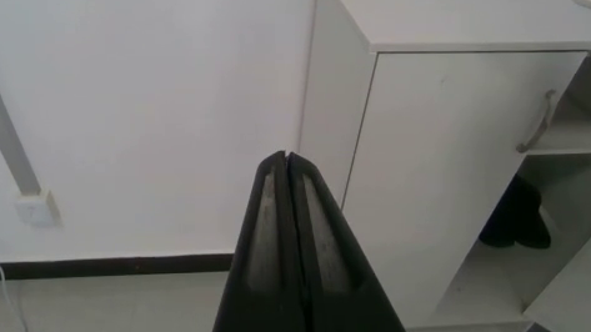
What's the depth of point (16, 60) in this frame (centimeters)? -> 72.9 centimeters
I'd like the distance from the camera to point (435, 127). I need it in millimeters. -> 584 millimeters
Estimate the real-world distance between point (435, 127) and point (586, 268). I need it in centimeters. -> 58.6 centimeters
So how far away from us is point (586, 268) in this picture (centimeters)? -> 90.4 centimeters
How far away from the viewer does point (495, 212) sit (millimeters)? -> 941 millimeters
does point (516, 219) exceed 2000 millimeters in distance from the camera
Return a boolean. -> false
